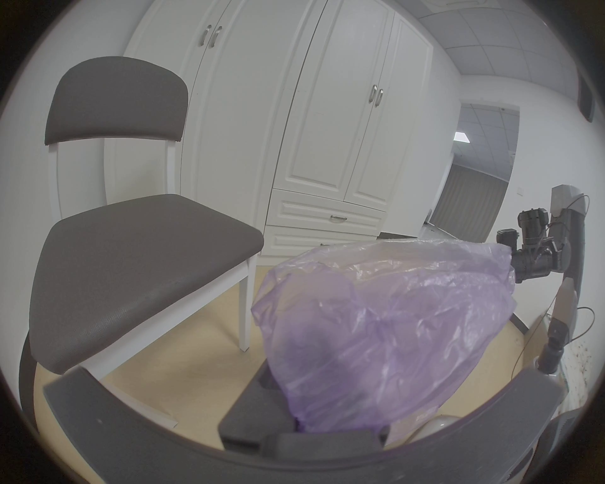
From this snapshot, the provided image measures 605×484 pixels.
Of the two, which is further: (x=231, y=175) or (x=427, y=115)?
(x=427, y=115)

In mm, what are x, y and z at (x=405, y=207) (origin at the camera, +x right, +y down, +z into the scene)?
(1326, -461, 1866)

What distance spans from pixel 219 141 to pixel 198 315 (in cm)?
68.5

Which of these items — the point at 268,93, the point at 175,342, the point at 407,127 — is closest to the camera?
the point at 175,342

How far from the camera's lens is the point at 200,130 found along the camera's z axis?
1.605 ft

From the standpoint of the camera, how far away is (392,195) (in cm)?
97.6

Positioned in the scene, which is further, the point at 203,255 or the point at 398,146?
the point at 398,146

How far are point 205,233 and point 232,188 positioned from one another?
1.584ft

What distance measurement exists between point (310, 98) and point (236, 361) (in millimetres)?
1034

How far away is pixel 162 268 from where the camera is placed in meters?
0.147

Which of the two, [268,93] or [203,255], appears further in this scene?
[268,93]

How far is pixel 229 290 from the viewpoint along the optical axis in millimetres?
698

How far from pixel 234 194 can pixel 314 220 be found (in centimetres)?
42.0

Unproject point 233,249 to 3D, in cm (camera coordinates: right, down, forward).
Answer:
(-10.4, 1.0, 23.5)

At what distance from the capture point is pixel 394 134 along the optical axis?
0.756 m

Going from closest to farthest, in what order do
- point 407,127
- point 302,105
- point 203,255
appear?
1. point 203,255
2. point 302,105
3. point 407,127

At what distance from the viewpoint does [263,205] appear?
74.2 centimetres

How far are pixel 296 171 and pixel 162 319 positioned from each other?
714mm

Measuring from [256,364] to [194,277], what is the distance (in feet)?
1.469

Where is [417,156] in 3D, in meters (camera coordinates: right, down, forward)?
(1.356, -1.020, 1.525)

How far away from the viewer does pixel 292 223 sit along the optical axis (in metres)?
0.836

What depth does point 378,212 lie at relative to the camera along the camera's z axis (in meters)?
1.002

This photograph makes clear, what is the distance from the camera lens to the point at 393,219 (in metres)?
1.903
